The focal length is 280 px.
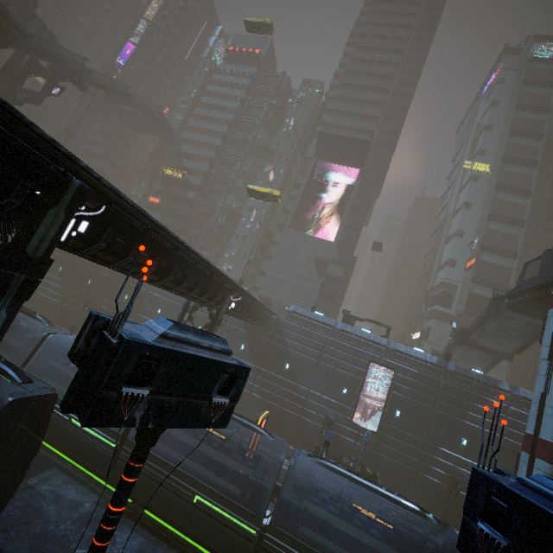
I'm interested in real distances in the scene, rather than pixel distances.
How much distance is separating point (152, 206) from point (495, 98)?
237 feet

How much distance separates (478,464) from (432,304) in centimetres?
5456

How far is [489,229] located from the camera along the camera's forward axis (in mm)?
47500

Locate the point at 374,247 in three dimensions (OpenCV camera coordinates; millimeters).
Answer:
(18743, -5532, 52844)

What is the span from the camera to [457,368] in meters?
28.7

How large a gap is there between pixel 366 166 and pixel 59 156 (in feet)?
174

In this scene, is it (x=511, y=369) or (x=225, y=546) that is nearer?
(x=225, y=546)

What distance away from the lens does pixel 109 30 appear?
78.0 metres

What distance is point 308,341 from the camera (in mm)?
31297

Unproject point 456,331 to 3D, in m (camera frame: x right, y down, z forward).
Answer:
(21.64, 6.59, 33.22)

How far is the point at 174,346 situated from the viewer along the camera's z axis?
14.8 ft

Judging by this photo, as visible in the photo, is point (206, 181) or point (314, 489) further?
point (206, 181)

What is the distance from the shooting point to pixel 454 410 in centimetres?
2709

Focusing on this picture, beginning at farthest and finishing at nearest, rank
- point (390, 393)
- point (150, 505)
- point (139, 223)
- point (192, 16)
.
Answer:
point (192, 16)
point (390, 393)
point (150, 505)
point (139, 223)

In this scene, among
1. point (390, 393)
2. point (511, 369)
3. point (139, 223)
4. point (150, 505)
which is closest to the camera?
point (139, 223)

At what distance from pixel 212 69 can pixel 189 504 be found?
7676cm

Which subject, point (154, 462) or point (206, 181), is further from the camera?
point (206, 181)

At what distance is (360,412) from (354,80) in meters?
54.1

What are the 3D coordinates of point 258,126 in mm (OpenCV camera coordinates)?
(-3467, -29346, 54125)

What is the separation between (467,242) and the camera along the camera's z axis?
50094 millimetres

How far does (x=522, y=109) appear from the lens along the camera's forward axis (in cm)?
5206

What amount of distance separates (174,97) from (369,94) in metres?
51.1

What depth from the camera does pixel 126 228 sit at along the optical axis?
932 cm
